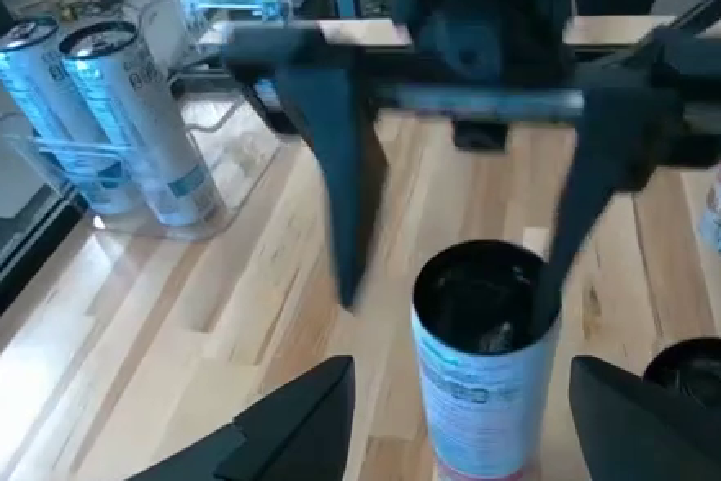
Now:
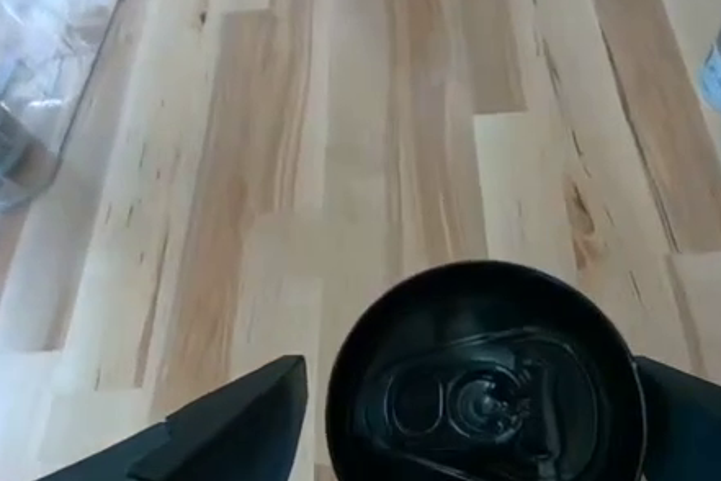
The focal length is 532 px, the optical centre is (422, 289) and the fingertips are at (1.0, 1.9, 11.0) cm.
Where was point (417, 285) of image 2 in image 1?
[458, 252]
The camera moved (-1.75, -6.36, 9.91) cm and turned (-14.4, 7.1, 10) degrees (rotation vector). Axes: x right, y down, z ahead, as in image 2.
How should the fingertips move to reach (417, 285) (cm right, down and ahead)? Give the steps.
Match in image 1: (458, 252)
Lens distortion: small
Corrected for the turn = (458, 252) rotated by (14.4, -7.1, -10) degrees = (373, 113)
Parallax in y = 113 - 285 = -172 px
Pixels from centre = 113 - 289 = -176 px
Depth = (focal length * move down - pixels from centre * move ahead) / parallax = (532 * (-6.36) - (-176) * 9.91) / (-172) = (-3383.52 - (-1744.16)) / (-172) = -1639.36 / (-172) = 9.5 cm
Right of the camera = (x - centre x) * depth / focal length = (417 - 422) * 9.5 / 532 = -0.1 cm
Down from the camera = (y - centre y) * depth / focal length = (285 - 289) * 9.5 / 532 = -0.1 cm
Offset = (right, down, depth) - fingertips = (-0.1, -0.1, 9.5) - (1.0, 1.9, 11.0) = (-1.1, -2.0, -1.5) cm
Between the fingers? no
